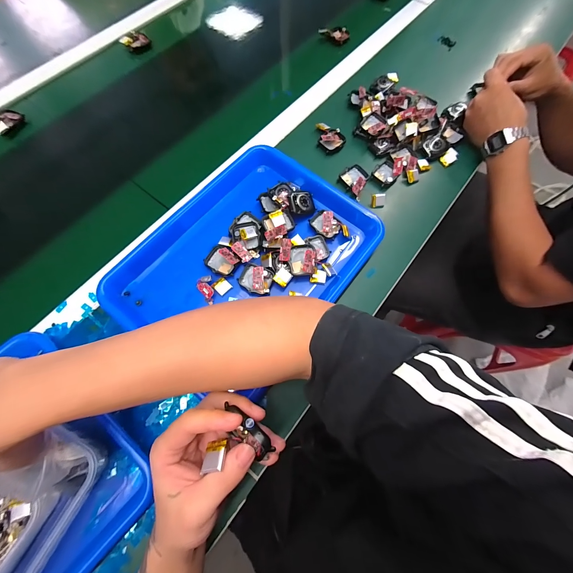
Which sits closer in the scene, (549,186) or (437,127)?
(437,127)

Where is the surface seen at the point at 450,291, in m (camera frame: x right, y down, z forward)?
(0.375, 0.010, 0.590)

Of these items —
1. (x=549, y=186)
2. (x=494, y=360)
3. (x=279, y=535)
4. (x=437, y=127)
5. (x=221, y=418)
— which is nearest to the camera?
(x=221, y=418)

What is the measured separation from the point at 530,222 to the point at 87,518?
680mm

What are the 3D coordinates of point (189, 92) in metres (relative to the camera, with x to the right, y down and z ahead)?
(-0.366, -0.732, 0.975)

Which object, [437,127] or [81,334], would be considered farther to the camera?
[437,127]

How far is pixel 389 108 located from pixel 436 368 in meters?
0.47

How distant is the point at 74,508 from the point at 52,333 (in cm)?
20.0

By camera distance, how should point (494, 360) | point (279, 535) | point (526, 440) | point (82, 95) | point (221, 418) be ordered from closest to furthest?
point (526, 440) → point (221, 418) → point (279, 535) → point (82, 95) → point (494, 360)

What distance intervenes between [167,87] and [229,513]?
1215 millimetres

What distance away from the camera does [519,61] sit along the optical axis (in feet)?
1.45

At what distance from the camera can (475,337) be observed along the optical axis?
0.60 meters

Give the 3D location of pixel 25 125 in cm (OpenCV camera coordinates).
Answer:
(-46.7, -28.8, 46.2)

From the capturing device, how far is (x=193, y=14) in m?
0.93

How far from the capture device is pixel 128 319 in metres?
0.33

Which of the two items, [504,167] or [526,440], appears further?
[504,167]

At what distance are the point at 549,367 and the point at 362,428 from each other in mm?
1216

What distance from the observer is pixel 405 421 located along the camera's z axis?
0.14 meters

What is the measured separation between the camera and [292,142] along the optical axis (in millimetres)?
452

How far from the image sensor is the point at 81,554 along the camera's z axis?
26.3 centimetres

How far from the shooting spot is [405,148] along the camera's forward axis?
0.44m

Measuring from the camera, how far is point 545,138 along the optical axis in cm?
54.5

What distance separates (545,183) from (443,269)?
1181 millimetres
